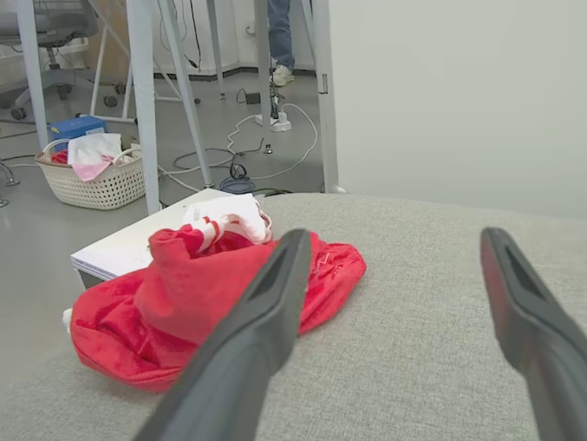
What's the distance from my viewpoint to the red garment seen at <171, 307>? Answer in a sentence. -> Judging by eye, the red garment seen at <171, 307> is 9.3 inches from the camera.
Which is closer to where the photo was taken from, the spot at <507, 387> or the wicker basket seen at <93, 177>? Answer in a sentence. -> Looking at the spot at <507, 387> and the wicker basket seen at <93, 177>, what sits nearer the lens is the spot at <507, 387>.
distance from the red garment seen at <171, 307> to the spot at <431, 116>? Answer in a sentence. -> The real-world distance between the red garment seen at <171, 307> and the spot at <431, 116> is approximately 22.0 inches.
